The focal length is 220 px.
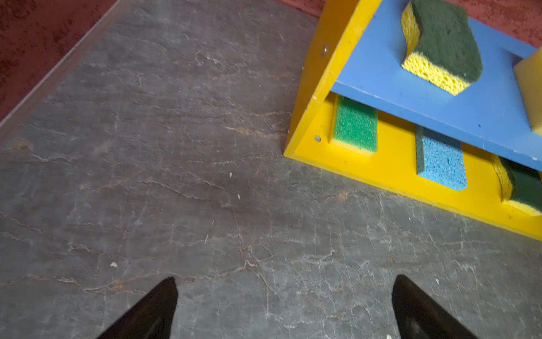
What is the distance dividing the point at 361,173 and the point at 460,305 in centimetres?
20.3

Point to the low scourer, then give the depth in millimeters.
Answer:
[528,190], 329 millimeters

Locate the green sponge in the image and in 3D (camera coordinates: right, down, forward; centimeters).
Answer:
(355, 127), at (12.4, -5.8, 31.3)

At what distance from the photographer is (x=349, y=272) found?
0.882 feet

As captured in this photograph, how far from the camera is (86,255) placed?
231 millimetres

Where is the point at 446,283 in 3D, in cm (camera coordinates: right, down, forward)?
(23.7, 14.4, 28.5)

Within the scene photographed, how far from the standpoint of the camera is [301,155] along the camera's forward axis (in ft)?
0.997

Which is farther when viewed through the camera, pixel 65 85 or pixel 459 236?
pixel 459 236

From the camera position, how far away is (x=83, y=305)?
0.217 meters

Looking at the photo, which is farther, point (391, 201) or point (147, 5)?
point (147, 5)

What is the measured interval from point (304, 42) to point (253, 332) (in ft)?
1.414

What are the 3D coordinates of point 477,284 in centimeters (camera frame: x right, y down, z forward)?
(29.0, 15.0, 29.3)

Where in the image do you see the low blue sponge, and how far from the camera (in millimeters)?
(442, 163), 326 millimeters

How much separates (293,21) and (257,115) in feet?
0.764

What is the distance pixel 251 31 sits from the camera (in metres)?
0.394

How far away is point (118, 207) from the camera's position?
25.2 cm

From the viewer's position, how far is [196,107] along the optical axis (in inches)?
12.41

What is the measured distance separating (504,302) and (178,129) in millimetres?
499

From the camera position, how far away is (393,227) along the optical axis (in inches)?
11.90

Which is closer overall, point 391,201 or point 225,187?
point 225,187
